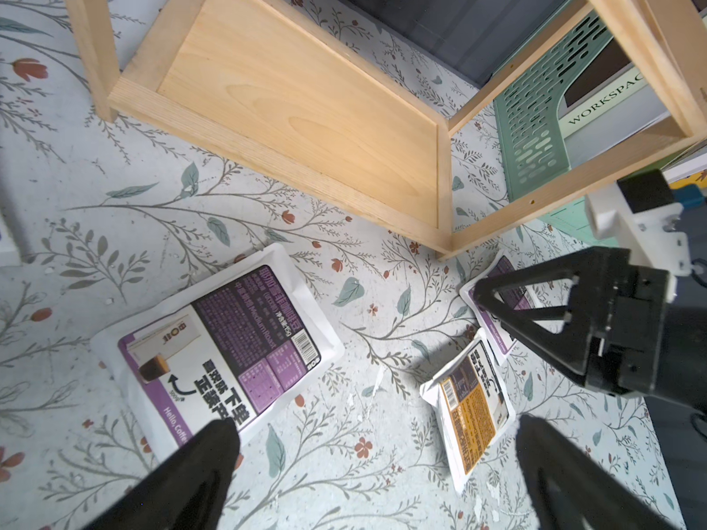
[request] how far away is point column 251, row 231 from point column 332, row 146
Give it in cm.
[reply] 10.1 centimetres
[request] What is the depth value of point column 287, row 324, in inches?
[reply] 8.5 inches
